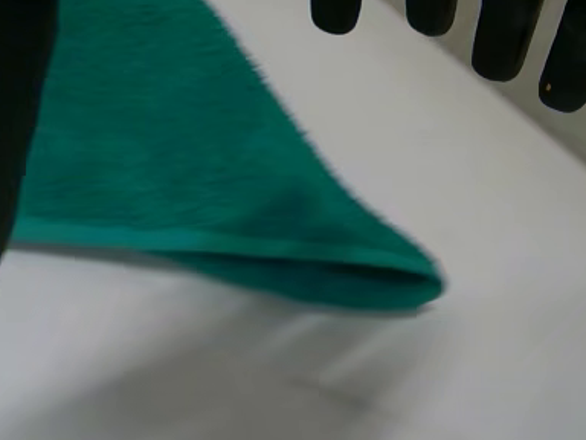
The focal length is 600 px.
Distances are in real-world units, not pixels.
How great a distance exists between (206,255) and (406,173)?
0.191m

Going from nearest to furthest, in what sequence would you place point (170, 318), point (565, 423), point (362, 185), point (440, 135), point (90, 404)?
point (90, 404) → point (170, 318) → point (565, 423) → point (362, 185) → point (440, 135)

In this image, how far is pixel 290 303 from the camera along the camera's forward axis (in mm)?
263

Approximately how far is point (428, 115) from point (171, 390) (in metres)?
0.373

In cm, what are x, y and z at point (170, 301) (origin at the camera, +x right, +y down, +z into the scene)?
(-4.7, 3.2, 23.4)

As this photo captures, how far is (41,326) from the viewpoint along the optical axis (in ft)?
0.660

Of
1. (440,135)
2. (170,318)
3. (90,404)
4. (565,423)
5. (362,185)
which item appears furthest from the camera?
(440,135)

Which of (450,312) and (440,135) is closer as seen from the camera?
(450,312)

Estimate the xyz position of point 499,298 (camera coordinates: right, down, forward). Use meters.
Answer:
(0.120, 0.045, 0.342)

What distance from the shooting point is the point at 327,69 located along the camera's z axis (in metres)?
0.482

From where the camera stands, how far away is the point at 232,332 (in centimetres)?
23.6

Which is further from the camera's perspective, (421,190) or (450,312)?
(421,190)

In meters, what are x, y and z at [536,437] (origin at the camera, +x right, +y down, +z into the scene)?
(0.112, 0.100, 0.267)

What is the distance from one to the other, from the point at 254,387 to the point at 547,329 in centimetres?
20.2

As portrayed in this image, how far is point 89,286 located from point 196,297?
0.041 metres

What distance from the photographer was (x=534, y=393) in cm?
29.1

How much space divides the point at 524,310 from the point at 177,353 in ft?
0.713

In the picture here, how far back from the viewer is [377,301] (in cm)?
28.7

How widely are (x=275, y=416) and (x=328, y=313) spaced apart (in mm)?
64

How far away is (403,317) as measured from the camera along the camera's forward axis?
29.1cm

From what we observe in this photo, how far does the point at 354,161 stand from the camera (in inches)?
15.21

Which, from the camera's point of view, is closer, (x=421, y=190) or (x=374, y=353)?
(x=374, y=353)

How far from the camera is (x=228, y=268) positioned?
10.24 inches
